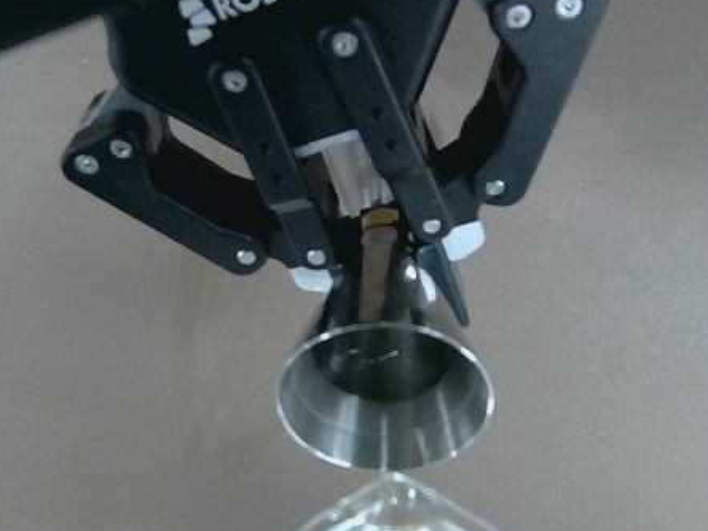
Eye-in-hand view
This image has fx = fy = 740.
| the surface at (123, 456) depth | 16.6 inches |
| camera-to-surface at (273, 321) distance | 15.2 inches |
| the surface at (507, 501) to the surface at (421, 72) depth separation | 10.7 inches |
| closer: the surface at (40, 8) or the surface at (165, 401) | The surface at (40, 8) |
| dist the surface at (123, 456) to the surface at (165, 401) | 1.8 inches |
